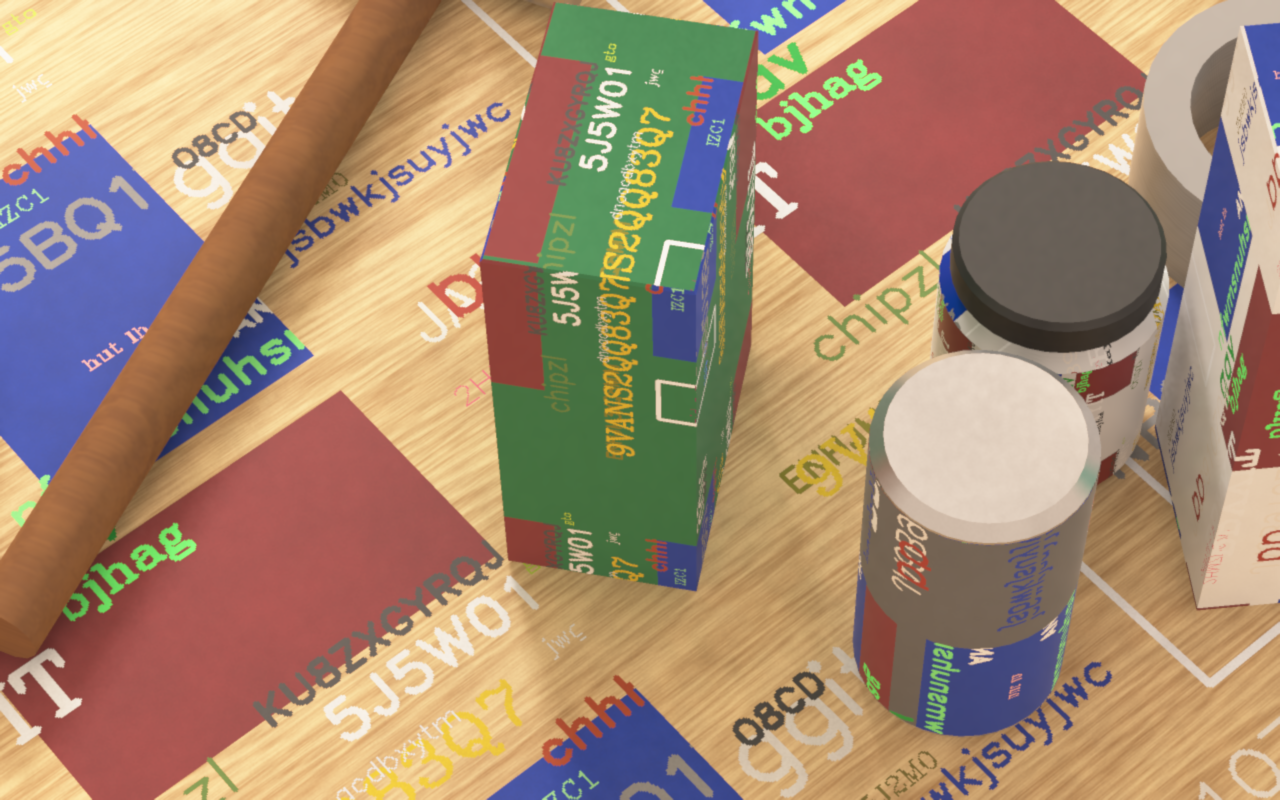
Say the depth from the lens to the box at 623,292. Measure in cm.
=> 88.6
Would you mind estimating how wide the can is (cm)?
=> 6.4
